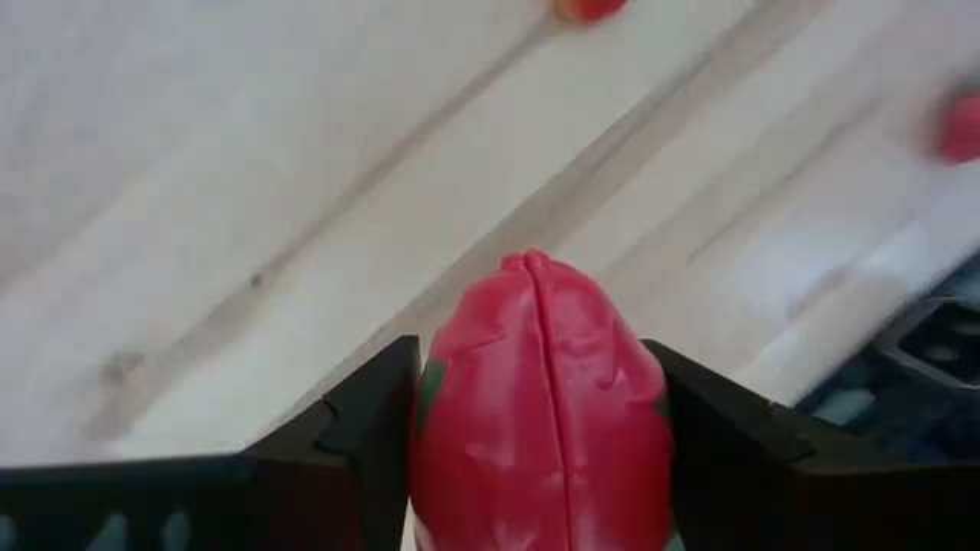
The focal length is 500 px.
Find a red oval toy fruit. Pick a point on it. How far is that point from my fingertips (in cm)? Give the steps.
Where the fingertips would meet: at (540, 367), depth ≈ 11.0 cm
Red oval toy fruit: at (542, 443), depth ≈ 7.5 cm
Ahead = object depth − fingertip depth = 7.5 − 11.0 = -3.5 cm
Right of the fingertips ≈ -0.3 cm
Down from the fingertips ≈ 0.5 cm
Distance = √(ahead² + right² + down²) = √((-3.5)² + (-0.3)² + 0.5²) = 3.5 cm
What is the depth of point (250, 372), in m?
0.19
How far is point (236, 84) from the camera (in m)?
0.16
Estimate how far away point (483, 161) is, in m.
0.18
